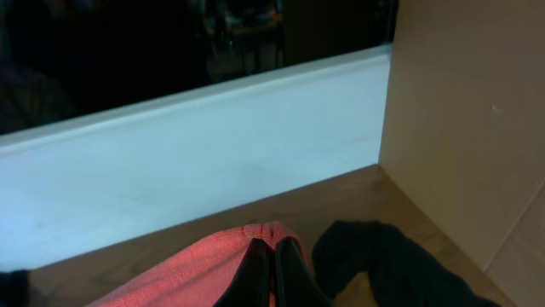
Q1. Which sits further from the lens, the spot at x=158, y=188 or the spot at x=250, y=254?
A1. The spot at x=158, y=188

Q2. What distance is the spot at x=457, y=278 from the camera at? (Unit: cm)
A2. 59.0 cm

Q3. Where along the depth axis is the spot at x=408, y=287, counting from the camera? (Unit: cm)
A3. 58.5 cm

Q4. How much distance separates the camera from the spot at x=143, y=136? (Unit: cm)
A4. 63.6 cm

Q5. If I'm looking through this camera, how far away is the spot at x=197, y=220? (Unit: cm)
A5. 83.4 cm

